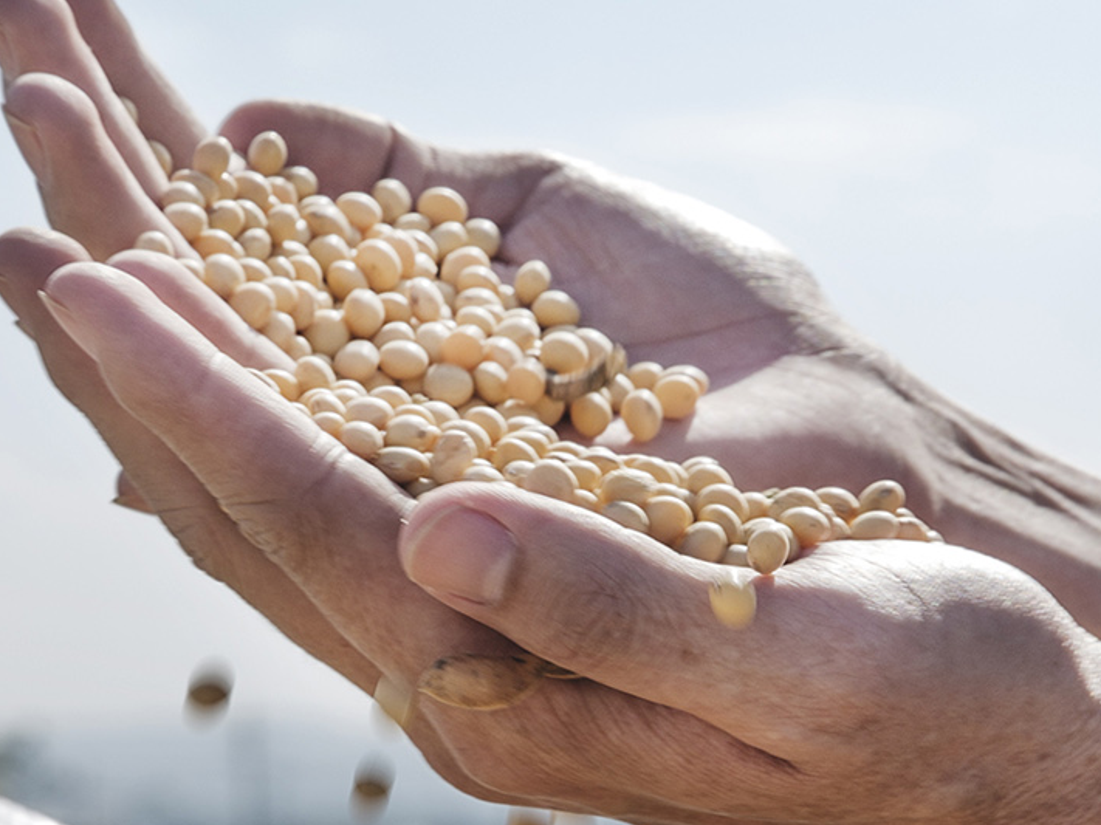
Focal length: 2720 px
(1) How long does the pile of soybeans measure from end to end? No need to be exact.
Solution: 14 centimetres end to end.
